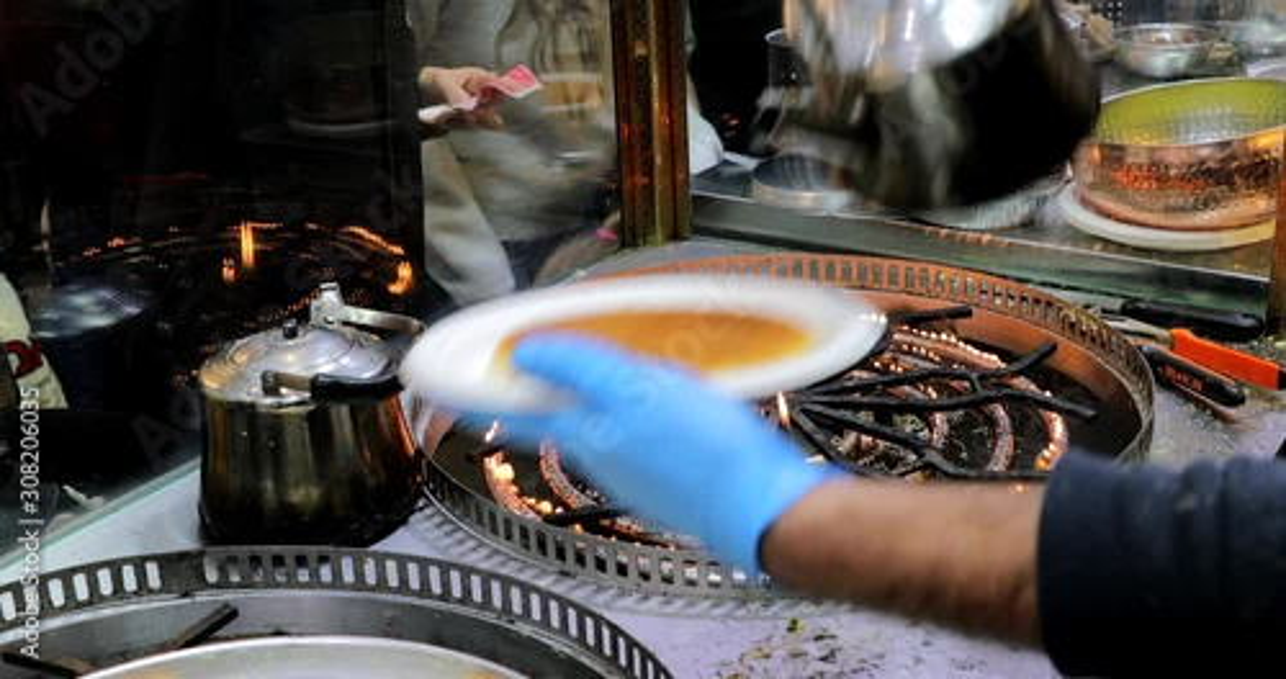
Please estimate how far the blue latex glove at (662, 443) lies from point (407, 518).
Approx. 299 millimeters.
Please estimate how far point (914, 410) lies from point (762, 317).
Approx. 105 millimeters.
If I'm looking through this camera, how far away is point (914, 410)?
Approx. 1203 millimeters.
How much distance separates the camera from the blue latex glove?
Approx. 886 millimeters.
